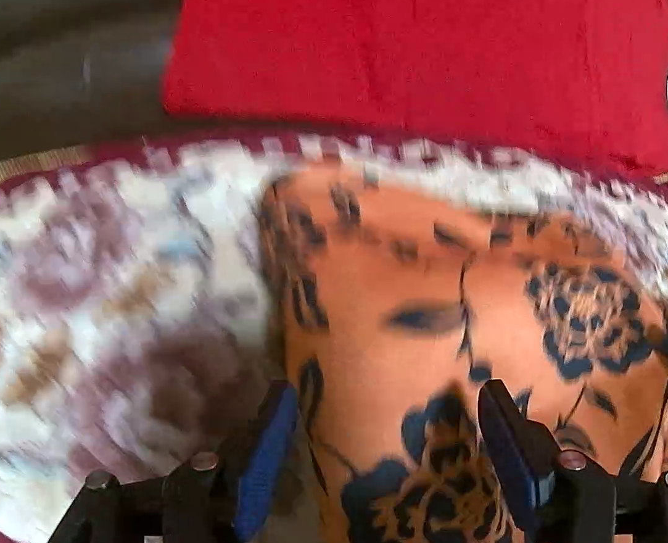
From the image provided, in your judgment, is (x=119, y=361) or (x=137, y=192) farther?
(x=137, y=192)

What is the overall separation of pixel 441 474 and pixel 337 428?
4.1 centimetres

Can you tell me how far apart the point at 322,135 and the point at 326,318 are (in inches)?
10.84

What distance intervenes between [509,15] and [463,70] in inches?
4.93

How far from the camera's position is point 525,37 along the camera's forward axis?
40.8cm

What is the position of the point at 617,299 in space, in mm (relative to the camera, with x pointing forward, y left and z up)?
(167, -156, -14)

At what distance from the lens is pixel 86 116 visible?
351 millimetres

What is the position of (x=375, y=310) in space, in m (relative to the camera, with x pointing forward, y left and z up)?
(0.151, -0.017, -0.016)

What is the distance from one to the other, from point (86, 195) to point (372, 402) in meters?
0.325

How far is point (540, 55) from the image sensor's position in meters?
0.418

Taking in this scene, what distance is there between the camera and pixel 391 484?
114 mm

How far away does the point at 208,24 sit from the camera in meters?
0.345

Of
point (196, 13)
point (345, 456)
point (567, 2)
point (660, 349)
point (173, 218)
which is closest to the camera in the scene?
point (345, 456)

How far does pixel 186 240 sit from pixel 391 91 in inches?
11.96

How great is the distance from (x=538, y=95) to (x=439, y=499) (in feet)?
1.731

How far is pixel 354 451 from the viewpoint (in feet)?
0.396

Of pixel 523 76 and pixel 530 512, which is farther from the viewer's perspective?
pixel 523 76

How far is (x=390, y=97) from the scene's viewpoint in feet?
1.369

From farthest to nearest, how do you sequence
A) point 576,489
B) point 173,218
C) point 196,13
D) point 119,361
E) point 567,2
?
1. point 567,2
2. point 196,13
3. point 173,218
4. point 119,361
5. point 576,489

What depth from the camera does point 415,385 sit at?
13.2 centimetres

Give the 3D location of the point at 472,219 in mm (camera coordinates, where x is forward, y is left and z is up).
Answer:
(229, -88, 34)

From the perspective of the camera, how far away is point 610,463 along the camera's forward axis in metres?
0.118

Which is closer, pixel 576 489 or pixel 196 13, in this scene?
pixel 576 489
